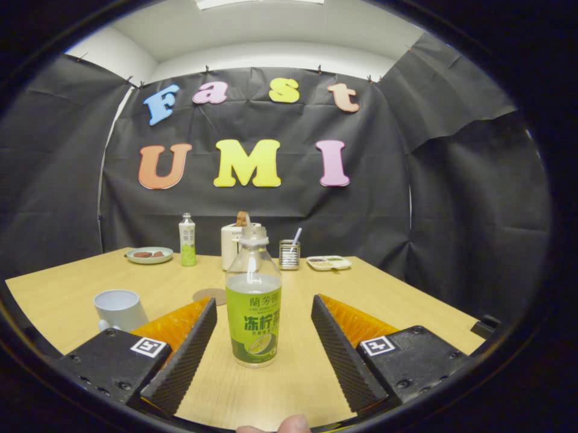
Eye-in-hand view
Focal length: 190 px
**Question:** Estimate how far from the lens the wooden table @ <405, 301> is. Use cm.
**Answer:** 34.1 cm.

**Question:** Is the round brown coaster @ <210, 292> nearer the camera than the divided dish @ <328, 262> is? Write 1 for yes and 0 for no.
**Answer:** 1

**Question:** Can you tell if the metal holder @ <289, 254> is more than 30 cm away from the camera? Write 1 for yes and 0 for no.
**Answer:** 1

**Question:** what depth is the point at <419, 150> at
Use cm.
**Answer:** 78.1 cm.

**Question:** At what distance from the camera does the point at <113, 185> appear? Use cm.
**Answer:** 76.7 cm.

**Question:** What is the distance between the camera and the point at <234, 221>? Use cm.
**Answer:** 89.3 cm.

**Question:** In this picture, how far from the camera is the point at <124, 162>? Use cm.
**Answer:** 79.4 cm.

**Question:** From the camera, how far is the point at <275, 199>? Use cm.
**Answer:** 92.5 cm.

